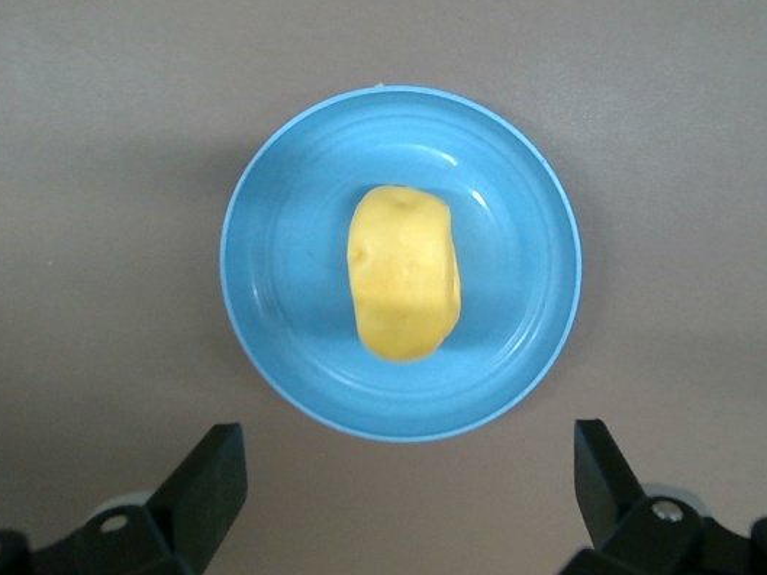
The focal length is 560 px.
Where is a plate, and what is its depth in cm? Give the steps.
Pixel: (270, 300)
Endpoints: (219, 264), (580, 264)
Size in the image = 580 - 219 = 361 px
True size ≈ 19.6 cm
Depth = focal length · true size / size in the image = 560 · 19.6 / 361 = 30.4 cm
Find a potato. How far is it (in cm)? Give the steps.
Pixel: (402, 271)
Endpoints: (390, 186), (416, 359)
Size in the image = √((416 - 390)² + (359 - 186)²) = 175 px
True size ≈ 8.9 cm
Depth = focal length · true size / size in the image = 560 · 8.9 / 175 = 28.5 cm
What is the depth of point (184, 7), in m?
0.313
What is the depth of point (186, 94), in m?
0.319
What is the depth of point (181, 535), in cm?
11.5
